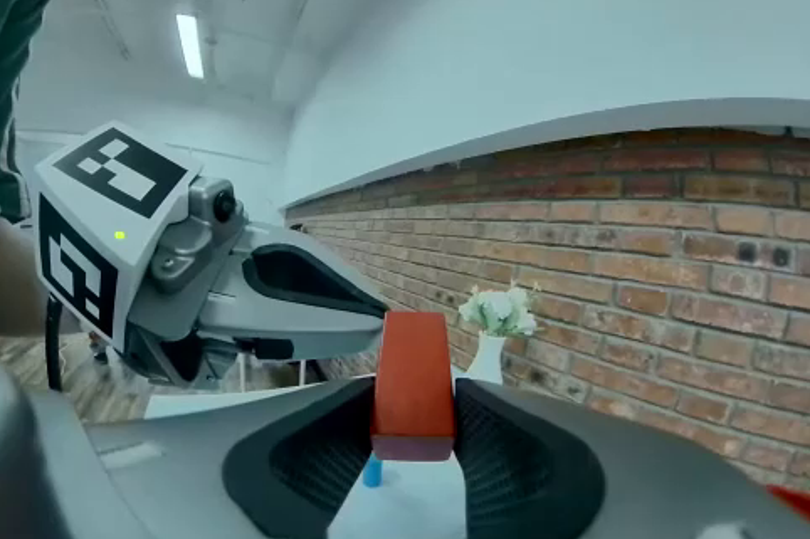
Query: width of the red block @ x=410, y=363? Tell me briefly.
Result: Looks like 3.0 cm.
